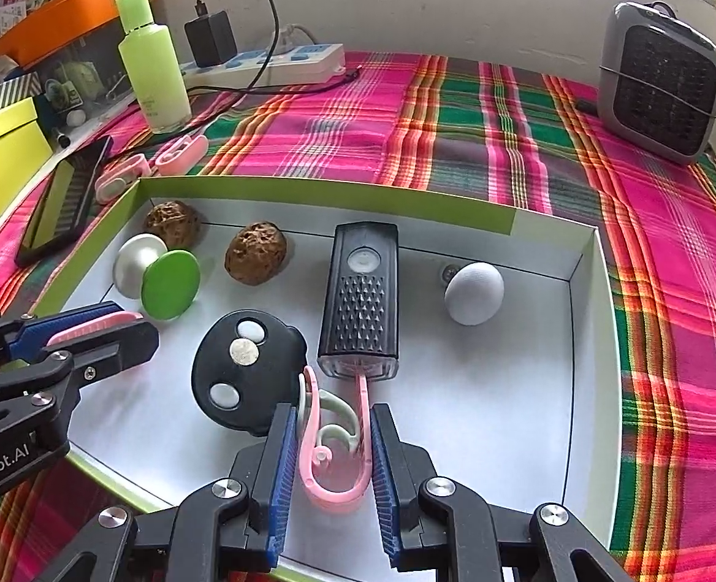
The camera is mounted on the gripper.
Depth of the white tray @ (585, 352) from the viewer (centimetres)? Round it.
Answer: about 13 cm
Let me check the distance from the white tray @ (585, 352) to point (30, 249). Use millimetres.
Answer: about 357 mm
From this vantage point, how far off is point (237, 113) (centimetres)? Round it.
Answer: about 31 cm
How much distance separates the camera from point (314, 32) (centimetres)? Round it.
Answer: about 46 cm
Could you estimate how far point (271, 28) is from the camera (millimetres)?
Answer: about 463 mm
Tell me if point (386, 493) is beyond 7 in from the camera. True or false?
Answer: false
